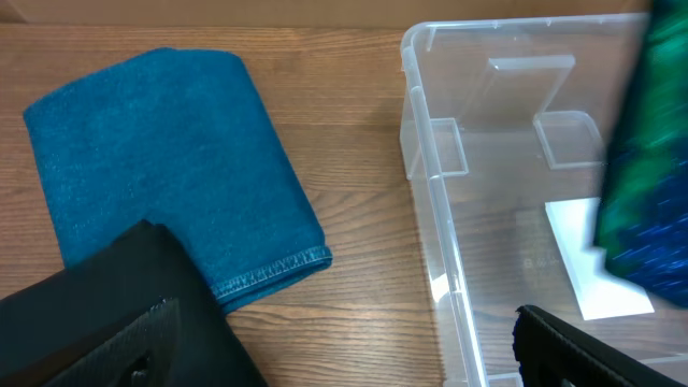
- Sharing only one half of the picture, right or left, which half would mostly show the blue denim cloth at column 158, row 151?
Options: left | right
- left
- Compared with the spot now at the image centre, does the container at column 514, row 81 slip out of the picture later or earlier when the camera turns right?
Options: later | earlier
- later
